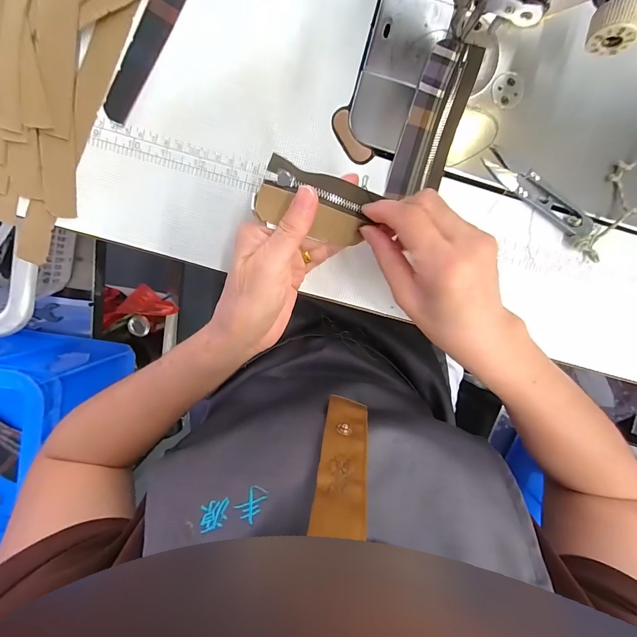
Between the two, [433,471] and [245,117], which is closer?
[433,471]

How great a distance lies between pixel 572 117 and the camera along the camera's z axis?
0.289 meters

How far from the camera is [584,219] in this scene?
0.268 meters

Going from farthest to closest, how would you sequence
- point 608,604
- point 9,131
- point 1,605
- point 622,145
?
1. point 622,145
2. point 9,131
3. point 608,604
4. point 1,605

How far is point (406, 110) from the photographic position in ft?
0.845

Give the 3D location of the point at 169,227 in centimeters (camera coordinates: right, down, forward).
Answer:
(-11.9, -7.2, 26.3)

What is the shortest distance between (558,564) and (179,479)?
255mm

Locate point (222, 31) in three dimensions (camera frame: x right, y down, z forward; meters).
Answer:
(-0.071, -0.212, 0.245)

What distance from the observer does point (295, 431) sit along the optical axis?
230 millimetres

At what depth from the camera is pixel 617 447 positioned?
26.2cm

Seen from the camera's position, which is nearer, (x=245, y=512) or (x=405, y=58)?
(x=245, y=512)

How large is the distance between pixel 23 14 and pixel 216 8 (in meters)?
0.127

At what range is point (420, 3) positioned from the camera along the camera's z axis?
0.251 meters

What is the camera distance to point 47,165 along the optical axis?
0.813ft

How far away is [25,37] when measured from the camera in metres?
0.223

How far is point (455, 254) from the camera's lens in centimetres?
17.4

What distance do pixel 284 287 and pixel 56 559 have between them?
197mm

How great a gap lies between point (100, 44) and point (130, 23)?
0.027 meters

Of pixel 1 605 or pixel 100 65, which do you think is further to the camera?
pixel 100 65

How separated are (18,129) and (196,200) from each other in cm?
12.5

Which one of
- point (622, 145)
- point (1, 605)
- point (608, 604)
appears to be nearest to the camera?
point (1, 605)

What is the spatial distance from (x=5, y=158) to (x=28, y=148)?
2.0 cm

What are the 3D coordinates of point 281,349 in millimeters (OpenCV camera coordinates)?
(-47, 40, 417)
